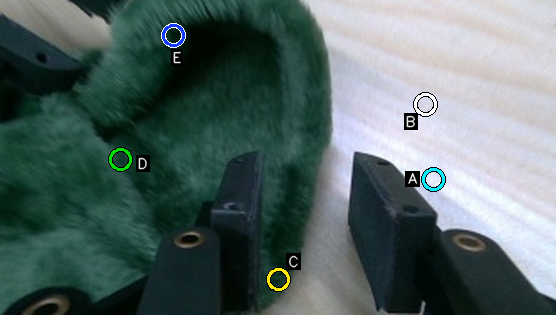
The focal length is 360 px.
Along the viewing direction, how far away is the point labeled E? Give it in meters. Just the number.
0.107
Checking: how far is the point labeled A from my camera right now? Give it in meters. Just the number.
0.122
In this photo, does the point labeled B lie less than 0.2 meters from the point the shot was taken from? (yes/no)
Yes.
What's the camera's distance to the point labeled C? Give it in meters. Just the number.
0.113
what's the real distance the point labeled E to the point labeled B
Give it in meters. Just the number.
0.090
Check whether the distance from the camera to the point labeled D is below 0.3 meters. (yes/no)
Yes.
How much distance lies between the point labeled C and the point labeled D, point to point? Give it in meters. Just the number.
0.063
